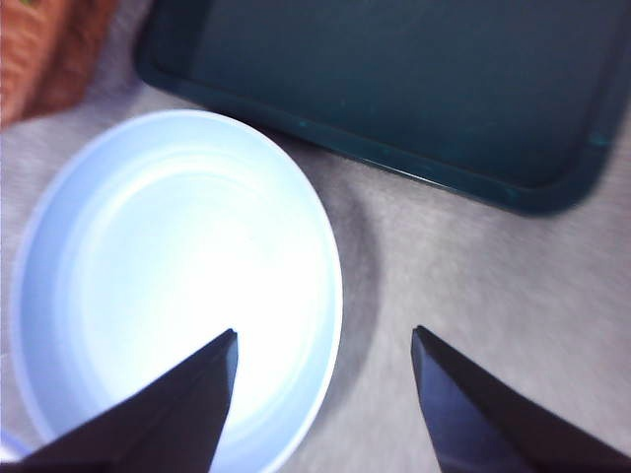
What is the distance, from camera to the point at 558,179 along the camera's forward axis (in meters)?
0.193

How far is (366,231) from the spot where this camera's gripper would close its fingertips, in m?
0.107

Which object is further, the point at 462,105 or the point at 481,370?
the point at 462,105

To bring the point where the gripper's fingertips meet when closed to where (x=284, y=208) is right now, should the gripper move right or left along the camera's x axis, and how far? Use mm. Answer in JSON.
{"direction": "left", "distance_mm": 22}

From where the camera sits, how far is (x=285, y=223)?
23.6 centimetres

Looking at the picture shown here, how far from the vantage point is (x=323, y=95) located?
235mm

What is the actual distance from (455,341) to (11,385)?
11.26 inches

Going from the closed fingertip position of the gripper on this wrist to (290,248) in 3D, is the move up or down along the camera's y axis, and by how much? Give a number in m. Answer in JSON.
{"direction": "up", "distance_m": 0.022}

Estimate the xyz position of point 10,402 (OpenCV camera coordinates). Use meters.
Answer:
(-0.206, 0.110, 0.292)

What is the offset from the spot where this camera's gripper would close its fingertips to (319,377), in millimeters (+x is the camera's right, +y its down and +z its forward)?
(-3, 34, 75)

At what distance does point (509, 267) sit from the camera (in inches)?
7.89

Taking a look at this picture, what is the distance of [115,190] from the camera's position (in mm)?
267

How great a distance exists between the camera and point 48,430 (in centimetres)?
23.3

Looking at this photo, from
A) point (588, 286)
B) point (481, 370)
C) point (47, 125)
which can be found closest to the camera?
point (481, 370)

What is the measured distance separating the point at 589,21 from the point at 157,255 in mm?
249

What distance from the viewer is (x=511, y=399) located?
0.268 ft

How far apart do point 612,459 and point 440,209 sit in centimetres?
15.6

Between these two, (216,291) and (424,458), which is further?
(216,291)

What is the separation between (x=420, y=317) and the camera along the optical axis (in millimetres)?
209

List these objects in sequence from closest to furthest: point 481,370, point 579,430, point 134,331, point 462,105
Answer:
1. point 579,430
2. point 481,370
3. point 462,105
4. point 134,331

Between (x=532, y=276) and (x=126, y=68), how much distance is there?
267 mm

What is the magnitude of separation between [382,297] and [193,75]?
0.171 m

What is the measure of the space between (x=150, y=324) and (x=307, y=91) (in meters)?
0.158

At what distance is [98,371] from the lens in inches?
10.22

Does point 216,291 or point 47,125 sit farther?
point 47,125

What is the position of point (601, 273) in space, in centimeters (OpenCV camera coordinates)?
(11.8, 1.6, 18.9)

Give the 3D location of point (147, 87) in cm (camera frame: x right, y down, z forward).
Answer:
(-11.0, -9.3, 28.0)
